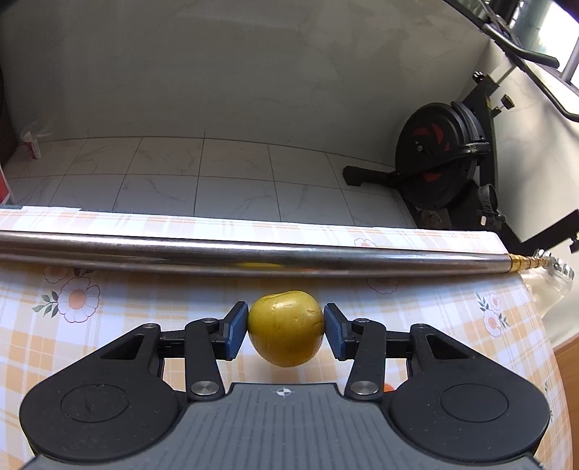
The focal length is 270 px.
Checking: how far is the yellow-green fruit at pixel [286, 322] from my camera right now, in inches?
It's 5.1 in away.
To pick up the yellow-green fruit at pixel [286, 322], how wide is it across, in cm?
3.9 cm or so.
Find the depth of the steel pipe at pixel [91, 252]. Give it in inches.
Roughly 6.6 in.
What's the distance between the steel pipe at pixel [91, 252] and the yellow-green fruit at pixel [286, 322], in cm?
I'd say 15.6 cm.
